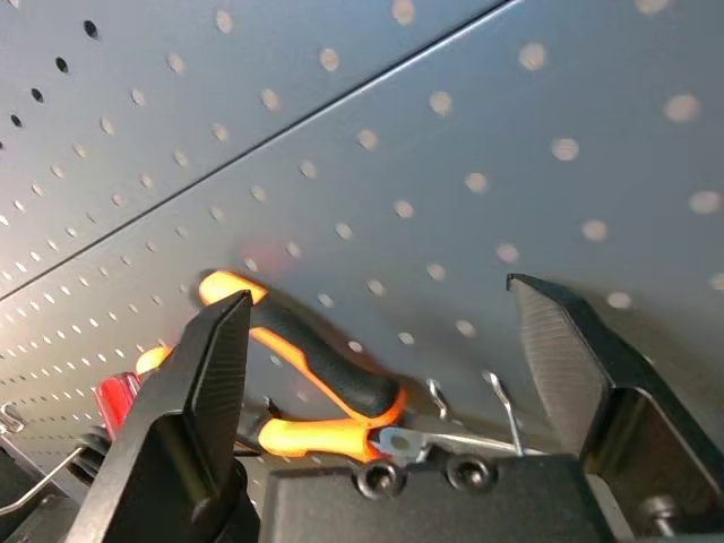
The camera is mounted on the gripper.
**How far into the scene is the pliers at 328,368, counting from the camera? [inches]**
6.9 inches

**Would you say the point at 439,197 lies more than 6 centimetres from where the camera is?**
yes

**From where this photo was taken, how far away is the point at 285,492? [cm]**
6.5 centimetres

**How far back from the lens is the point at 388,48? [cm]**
11.4 centimetres

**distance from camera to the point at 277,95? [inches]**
5.2 inches

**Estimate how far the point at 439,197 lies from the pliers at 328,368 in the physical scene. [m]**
0.082 metres

